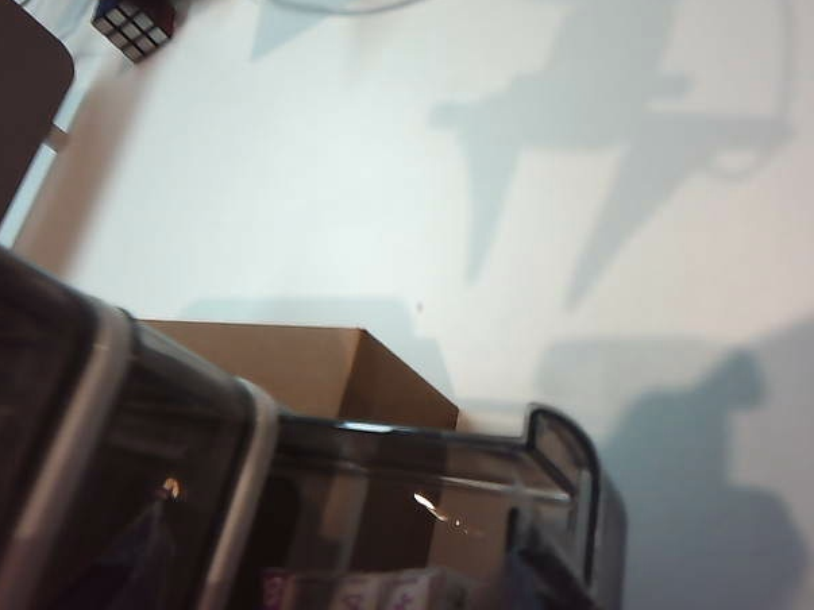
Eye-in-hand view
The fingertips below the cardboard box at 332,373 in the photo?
Yes.
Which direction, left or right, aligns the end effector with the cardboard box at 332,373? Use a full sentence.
To line up with the cardboard box at 332,373, the gripper must shift left.
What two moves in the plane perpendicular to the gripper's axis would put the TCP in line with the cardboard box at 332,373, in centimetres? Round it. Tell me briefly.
It's 1 cm left and 6 cm down.
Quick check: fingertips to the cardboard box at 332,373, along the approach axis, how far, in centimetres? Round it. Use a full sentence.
Measured along the approach axis, the fingertips are short of the cardboard box at 332,373 by 12 cm.
